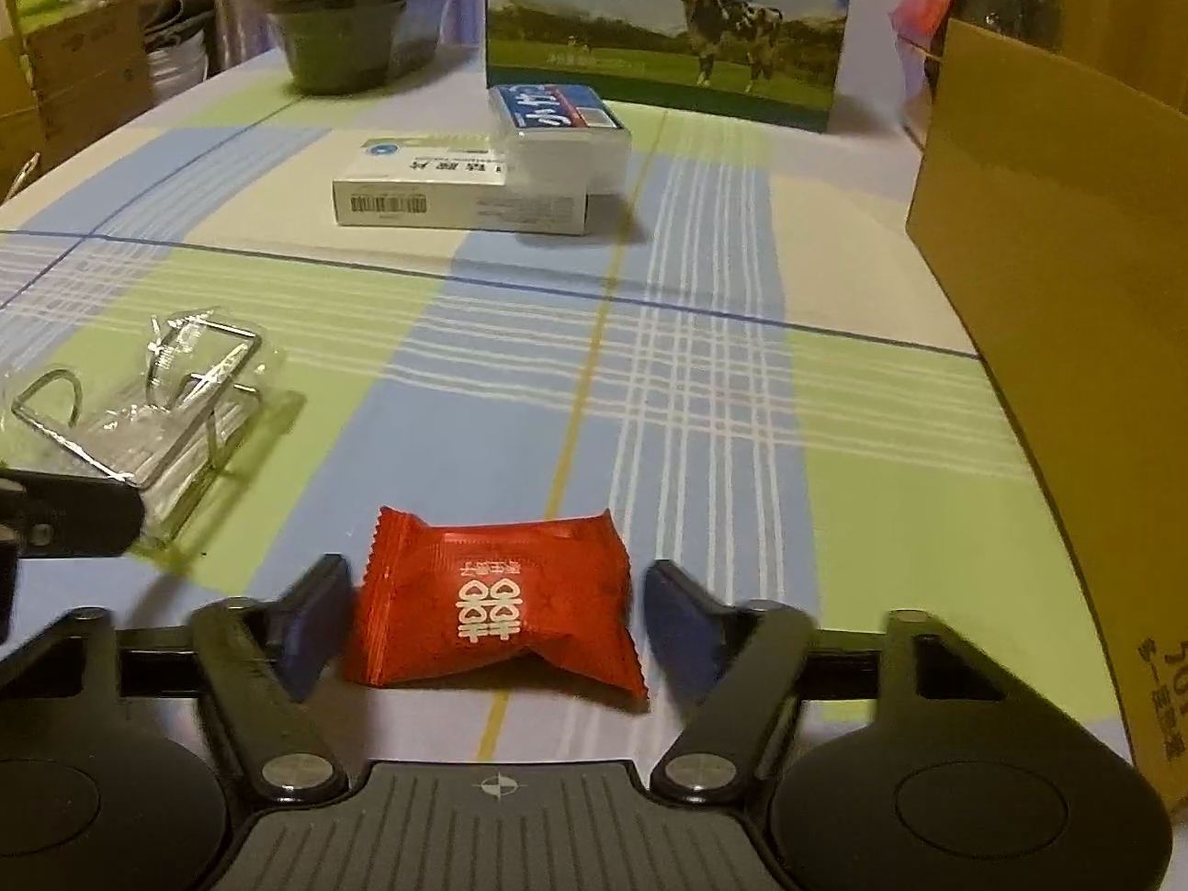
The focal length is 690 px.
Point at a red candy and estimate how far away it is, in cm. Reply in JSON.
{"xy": [451, 600], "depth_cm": 13.0}
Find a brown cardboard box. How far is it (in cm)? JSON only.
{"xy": [1074, 210], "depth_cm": 17.0}
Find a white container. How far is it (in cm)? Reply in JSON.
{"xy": [558, 135], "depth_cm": 27.6}
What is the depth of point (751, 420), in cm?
22.0
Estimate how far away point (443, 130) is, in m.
0.43
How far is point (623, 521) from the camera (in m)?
0.19
